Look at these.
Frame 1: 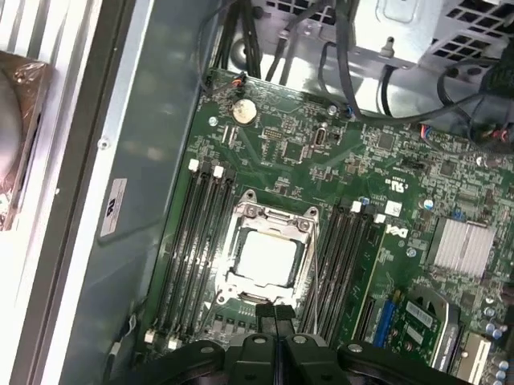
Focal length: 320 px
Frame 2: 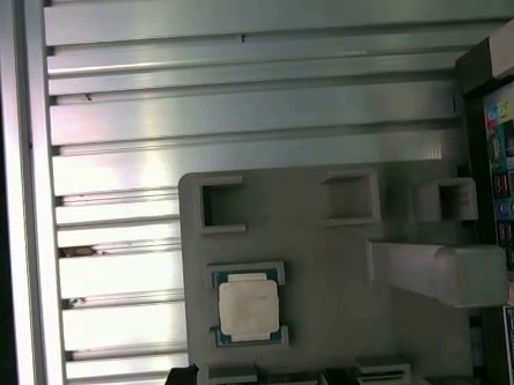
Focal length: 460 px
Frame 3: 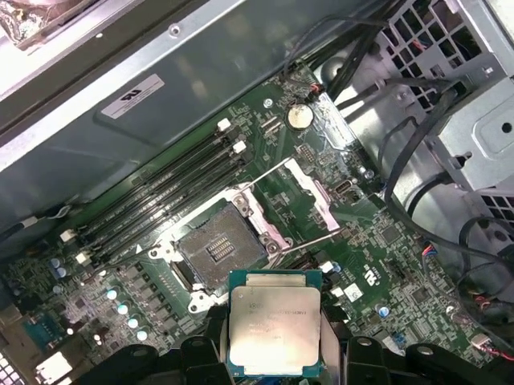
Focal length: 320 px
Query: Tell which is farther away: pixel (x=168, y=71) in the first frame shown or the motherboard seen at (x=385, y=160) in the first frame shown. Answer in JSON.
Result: {"estimate": "motherboard seen at (x=385, y=160) in the first frame shown"}
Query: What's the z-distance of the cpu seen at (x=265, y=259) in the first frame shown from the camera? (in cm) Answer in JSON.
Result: {"estimate_cm": 27}
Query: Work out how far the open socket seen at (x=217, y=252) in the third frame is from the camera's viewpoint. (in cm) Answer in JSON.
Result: {"estimate_cm": 26}
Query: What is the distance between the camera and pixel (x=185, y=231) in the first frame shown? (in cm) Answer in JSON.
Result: {"estimate_cm": 27}
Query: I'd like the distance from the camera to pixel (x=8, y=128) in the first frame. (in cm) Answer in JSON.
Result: {"estimate_cm": 28}
